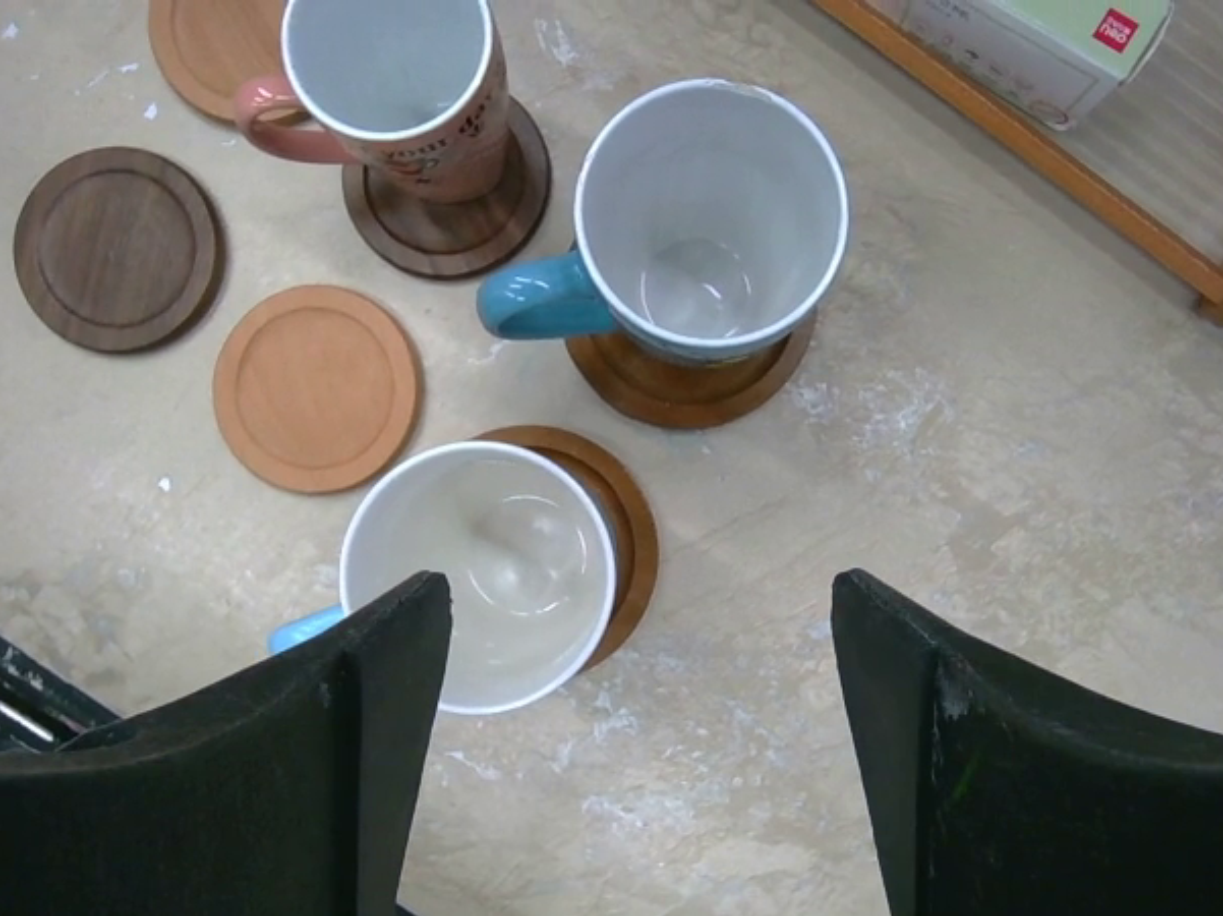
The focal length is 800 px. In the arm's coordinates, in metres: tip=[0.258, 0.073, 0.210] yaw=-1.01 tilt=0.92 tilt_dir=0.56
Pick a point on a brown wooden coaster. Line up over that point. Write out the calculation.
Brown wooden coaster: at (318, 387)
Where the gripper would land: (646, 548)
Gap right in the picture: about -0.141 m
Gap up in the picture: about 0.070 m
Picture right, in the arm's axes = (cos(yaw), sin(yaw)) = (cos(-1.01), sin(-1.01)) = (0.532, -0.847)
Picture up, in the arm's axes = (-sin(yaw), cos(yaw)) = (0.847, 0.532)
Move = gap right * picture right + gap up * picture up = -0.141 * (0.532, -0.847) + 0.070 * (0.847, 0.532) = (-0.016, 0.157) m
New position = tip + move = (0.258, 0.073) + (-0.016, 0.157) = (0.242, 0.230) m
Distance to move = sqrt((-0.016)^2 + 0.157^2) = 0.158 m
Lined up before moving (within 0.02 m)? 0.158 >= 0.02, so no
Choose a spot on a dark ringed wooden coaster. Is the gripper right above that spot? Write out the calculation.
Dark ringed wooden coaster: at (585, 459)
Where the gripper would land: (646, 548)
Gap right in the picture: about -0.025 m
Gap up in the picture: about 0.038 m
Picture right, in the arm's axes = (cos(yaw), sin(yaw)) = (cos(-1.01), sin(-1.01)) = (0.532, -0.847)
Picture up, in the arm's axes = (-sin(yaw), cos(yaw)) = (0.847, 0.532)
Move = gap right * picture right + gap up * picture up = -0.025 * (0.532, -0.847) + 0.038 * (0.847, 0.532) = (0.019, 0.041) m
New position = tip + move = (0.258, 0.073) + (0.019, 0.041) = (0.277, 0.114) m
Distance to move = sqrt(0.019^2 + 0.041^2) = 0.045 m
Lined up (within 0.02 m)? 0.045 >= 0.02, so no
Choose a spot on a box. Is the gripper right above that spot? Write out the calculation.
Box: at (1055, 55)
Where the gripper would land: (646, 548)
Gap right in the picture: about 0.156 m
Gap up in the picture: about 0.188 m
Picture right, in the arm's axes = (cos(yaw), sin(yaw)) = (cos(-1.01), sin(-1.01)) = (0.532, -0.847)
Picture up, in the arm's axes = (-sin(yaw), cos(yaw)) = (0.847, 0.532)
Move = gap right * picture right + gap up * picture up = 0.156 * (0.532, -0.847) + 0.188 * (0.847, 0.532) = (0.242, -0.032) m
New position = tip + move = (0.258, 0.073) + (0.242, -0.032) = (0.500, 0.041) m
Distance to move = sqrt(0.242^2 + (-0.032)^2) = 0.244 m
Lined up (within 0.02 m)? 0.244 >= 0.02, so no
